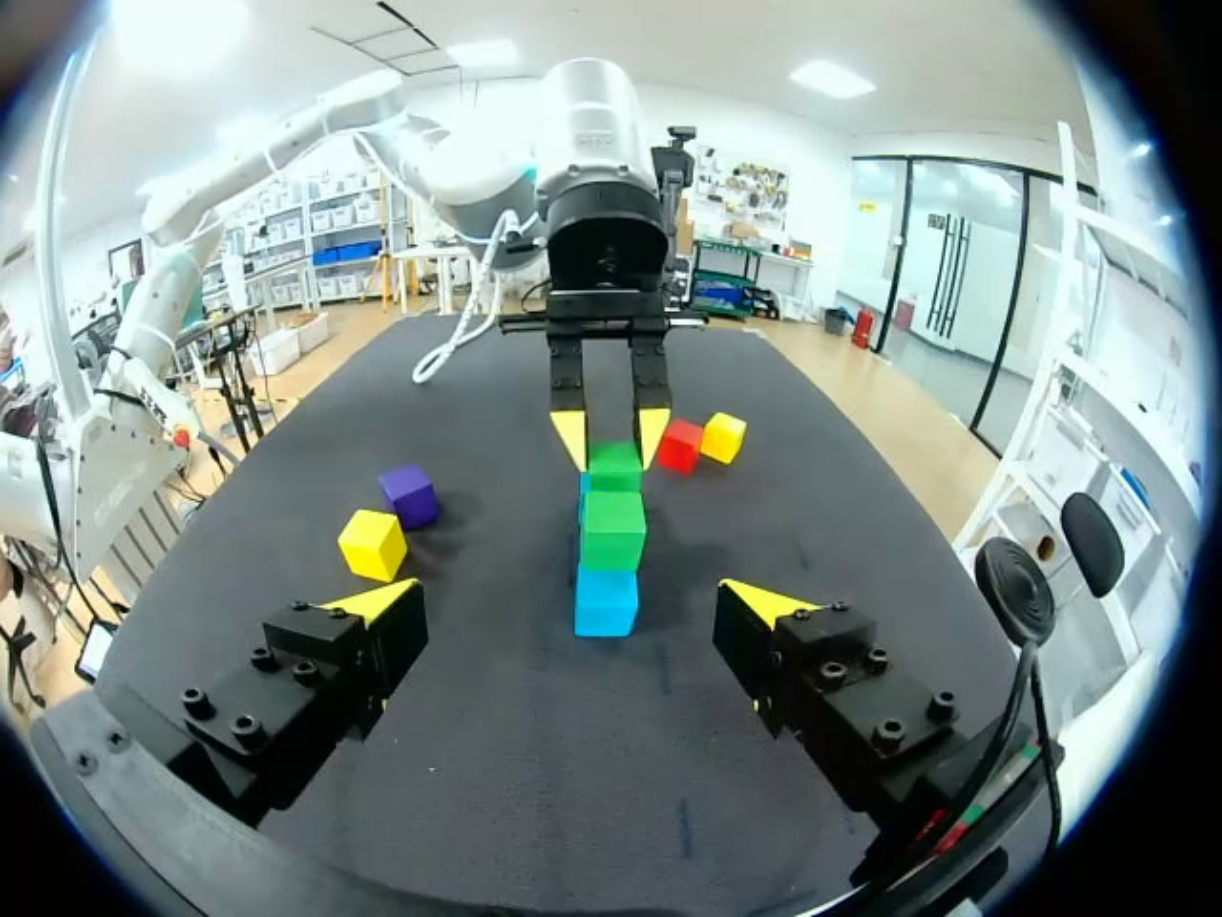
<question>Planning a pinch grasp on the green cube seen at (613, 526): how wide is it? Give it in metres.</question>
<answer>Close to 0.029 m.</answer>
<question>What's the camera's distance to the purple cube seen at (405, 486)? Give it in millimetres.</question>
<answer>It's 247 mm away.</answer>
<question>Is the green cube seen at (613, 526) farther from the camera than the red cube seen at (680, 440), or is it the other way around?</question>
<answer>The red cube is further.</answer>
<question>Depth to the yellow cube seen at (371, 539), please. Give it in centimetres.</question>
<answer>I'd say 20.3 cm.</answer>
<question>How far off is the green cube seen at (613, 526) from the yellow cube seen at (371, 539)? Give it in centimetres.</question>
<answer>I'd say 13.7 cm.</answer>
